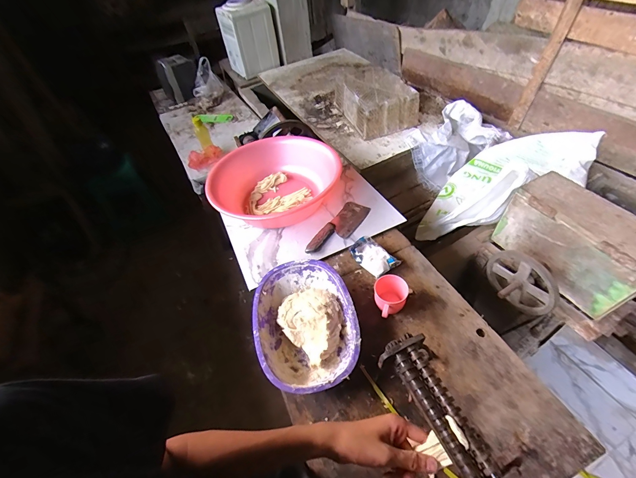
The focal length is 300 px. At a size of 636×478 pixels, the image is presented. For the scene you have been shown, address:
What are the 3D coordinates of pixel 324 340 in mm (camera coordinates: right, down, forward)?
(14, 216, 639)

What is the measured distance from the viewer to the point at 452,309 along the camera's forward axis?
71.3 cm

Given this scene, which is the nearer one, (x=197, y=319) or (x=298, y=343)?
(x=298, y=343)

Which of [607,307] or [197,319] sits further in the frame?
[197,319]

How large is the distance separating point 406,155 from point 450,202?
1.336 feet

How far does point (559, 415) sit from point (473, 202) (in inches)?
28.54

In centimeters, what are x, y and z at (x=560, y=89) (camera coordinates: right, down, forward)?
(110.8, -68.2, 137.9)

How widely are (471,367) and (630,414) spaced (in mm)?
1223

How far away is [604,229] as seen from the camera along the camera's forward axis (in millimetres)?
743

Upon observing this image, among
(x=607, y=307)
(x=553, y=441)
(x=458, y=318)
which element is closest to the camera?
(x=553, y=441)

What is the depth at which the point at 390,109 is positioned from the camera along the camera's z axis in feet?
5.205

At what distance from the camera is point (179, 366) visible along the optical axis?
5.016 ft

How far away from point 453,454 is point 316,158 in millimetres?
903

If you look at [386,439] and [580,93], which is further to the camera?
[580,93]

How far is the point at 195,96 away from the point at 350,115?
1173 mm

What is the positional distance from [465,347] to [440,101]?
166.4 cm

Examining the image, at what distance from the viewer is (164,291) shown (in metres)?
1.867

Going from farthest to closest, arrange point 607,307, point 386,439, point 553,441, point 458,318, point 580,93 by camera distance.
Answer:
1. point 580,93
2. point 607,307
3. point 458,318
4. point 553,441
5. point 386,439

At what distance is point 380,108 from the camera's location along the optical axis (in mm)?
1567

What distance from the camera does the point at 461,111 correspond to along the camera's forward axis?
157.0 centimetres

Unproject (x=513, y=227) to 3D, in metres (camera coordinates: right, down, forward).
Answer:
(0.607, -0.036, 0.938)

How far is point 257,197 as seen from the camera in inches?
41.25

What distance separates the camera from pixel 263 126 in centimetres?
134.5
